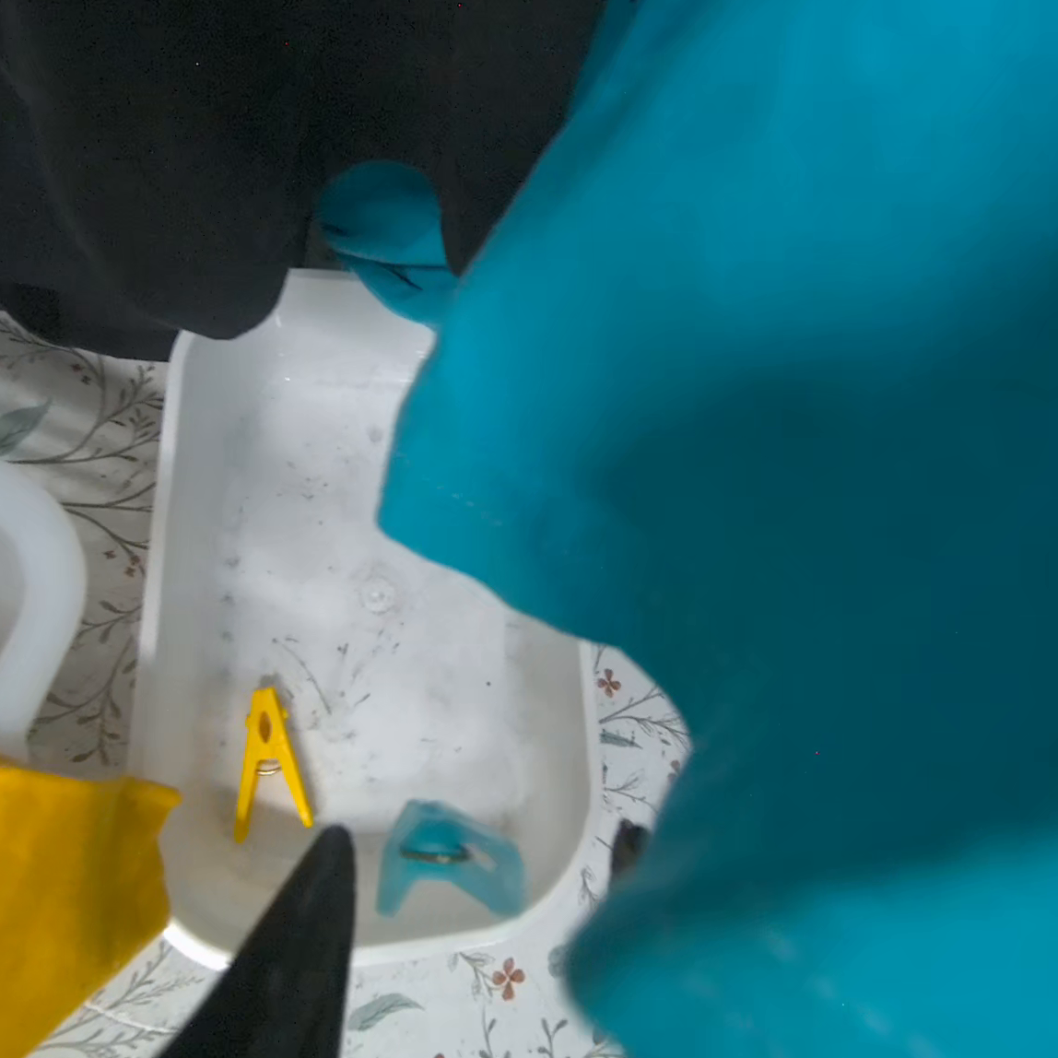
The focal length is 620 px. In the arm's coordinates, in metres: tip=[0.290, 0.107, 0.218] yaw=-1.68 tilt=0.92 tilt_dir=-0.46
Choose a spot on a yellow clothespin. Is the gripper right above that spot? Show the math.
Yellow clothespin: at (269, 767)
Spot straight below the gripper: (301, 807)
Error right in the image ≈ -0.015 m
Error up in the image ≈ 0.014 m
Image right, in the arm's axes = (cos(yaw), sin(yaw)) = (cos(-1.68), sin(-1.68)) = (-0.109, -0.994)
Image up, in the arm's axes = (-sin(yaw), cos(yaw)) = (0.994, -0.109)
Move = error right × image right + error up × image up = -0.015 × (-0.109, -0.994) + 0.014 × (0.994, -0.109) = (0.016, 0.013) m
Goal = tip + move = (0.290, 0.107) + (0.016, 0.013) = (0.306, 0.120) m
Length of the move = √(0.016² + 0.013²) = 0.021 m
Lined up (within 0.02 m)? 0.021 ≥ 0.02, so no
